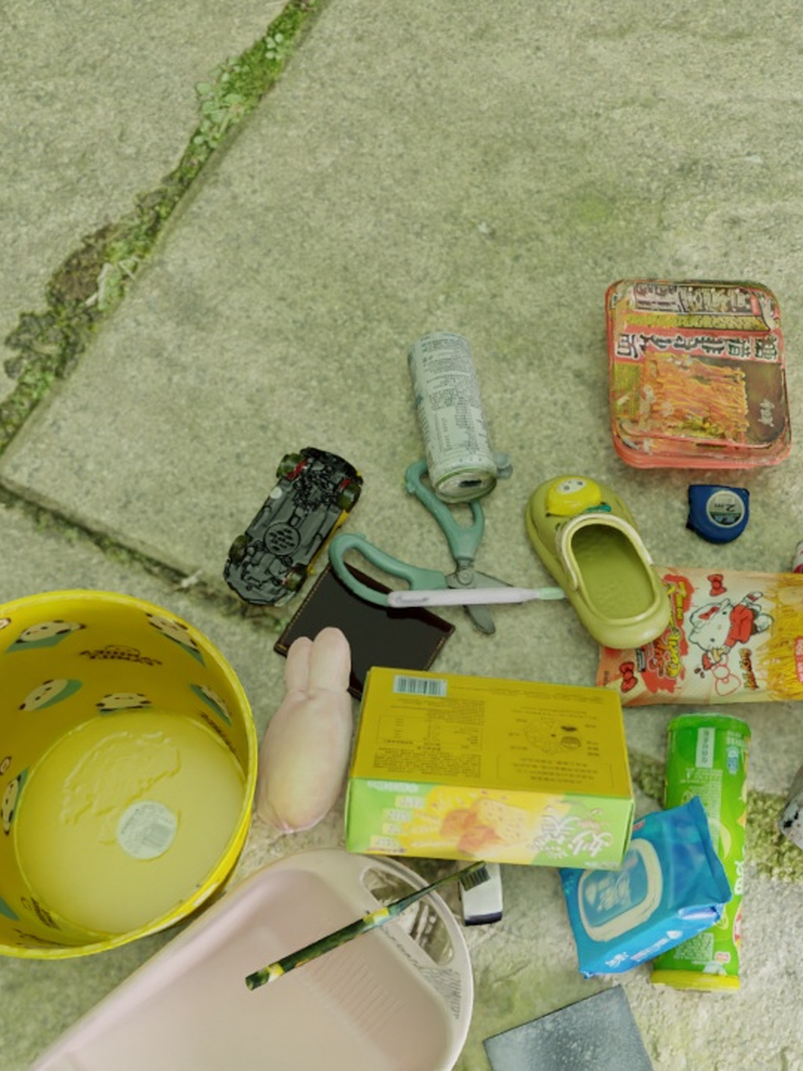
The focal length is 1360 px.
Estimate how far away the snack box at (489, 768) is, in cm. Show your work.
Opposite edges: (348, 775), (634, 801)
Physical size: about 22.3 cm
Size in the image = sqrt((634 - 348)^2 + (801 - 775)^2) = 287 px
Depth = focal length * physical size / size in the image = 1360 * 22.3 / 287 = 105.7 cm
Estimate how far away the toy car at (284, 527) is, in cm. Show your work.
Opposite edges: (335, 454), (246, 603)
Physical size: about 14.7 cm
Size in the image = sqrt((335 - 246)^2 + (603 - 454)^2) = 174 px
Depth = focal length * physical size / size in the image = 1360 * 14.7 / 174 = 114.9 cm
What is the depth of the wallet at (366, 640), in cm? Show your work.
Opposite edges: (302, 599), (428, 670)
Physical size: about 12.1 cm
Size in the image = sqrt((428 - 302)^2 + (670 - 599)^2) = 145 px
Depth = focal length * physical size / size in the image = 1360 * 12.1 / 145 = 113.5 cm
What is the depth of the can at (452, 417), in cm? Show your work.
Opposite edges: (424, 335), (477, 499)
Physical size: about 15.1 cm
Size in the image = sqrt((477 - 424)^2 + (499 - 335)^2) = 172 px
Depth = focal length * physical size / size in the image = 1360 * 15.1 / 172 = 119.4 cm
